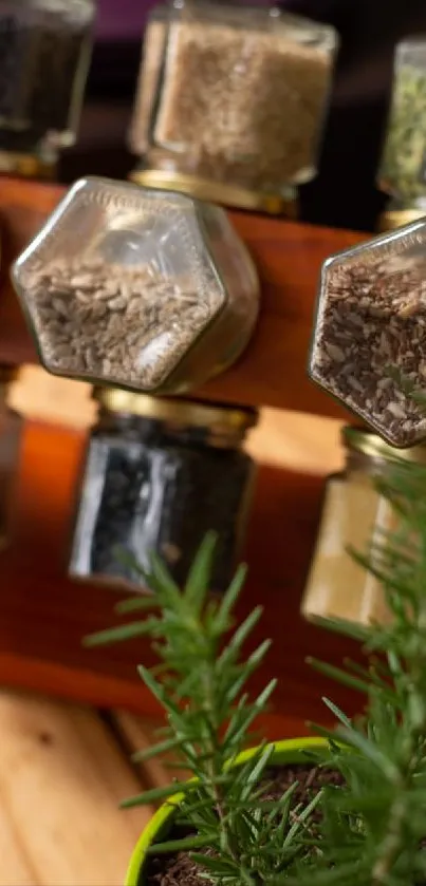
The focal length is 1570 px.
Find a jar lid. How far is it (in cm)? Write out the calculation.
Pixel: (180, 411)
Endpoints: (93, 394), (256, 421)
Span in the image = √((256 − 93)² + (421 − 394)²) = 165 px
Actual span ≈ 4.3 cm
Distance = focal length × actual span ÷ span in the image = 1570 × 4.3 ÷ 165 = 40.9 cm
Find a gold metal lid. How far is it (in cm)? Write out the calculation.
Pixel: (216, 192)
Endpoints: (131, 173), (296, 209)
Span in the image = √((296 − 131)² + (209 − 173)²) = 169 px
Actual span ≈ 4.5 cm
Distance = focal length × actual span ÷ span in the image = 1570 × 4.5 ÷ 169 = 41.8 cm
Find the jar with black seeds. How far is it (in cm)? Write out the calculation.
Pixel: (161, 487)
Endpoints: (95, 580), (220, 404)
Span in the image = √((220 − 95)² + (580 − 404)²) = 216 px
Actual span ≈ 5.6 cm
Distance = focal length × actual span ÷ span in the image = 1570 × 5.6 ÷ 216 = 40.7 cm
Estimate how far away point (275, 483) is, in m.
0.494
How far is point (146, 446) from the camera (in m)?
0.411
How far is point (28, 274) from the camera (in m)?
0.360
